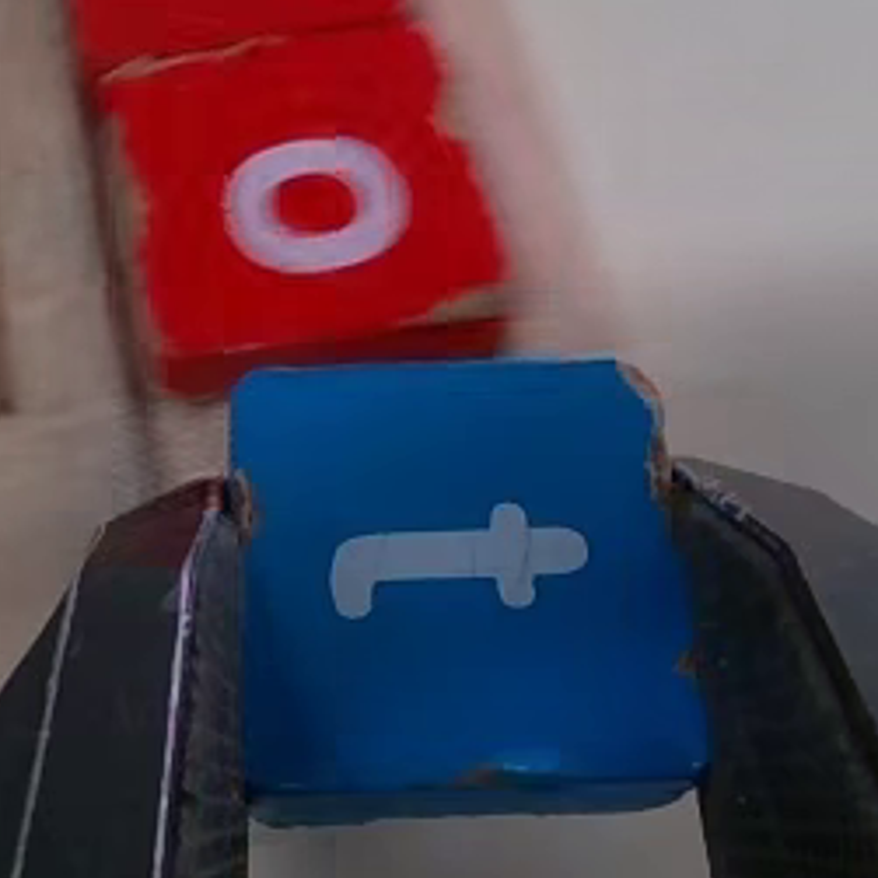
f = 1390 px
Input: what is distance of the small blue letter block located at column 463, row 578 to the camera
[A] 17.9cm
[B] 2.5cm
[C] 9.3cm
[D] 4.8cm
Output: [C]
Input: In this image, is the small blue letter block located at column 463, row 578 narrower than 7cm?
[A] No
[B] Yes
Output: [B]
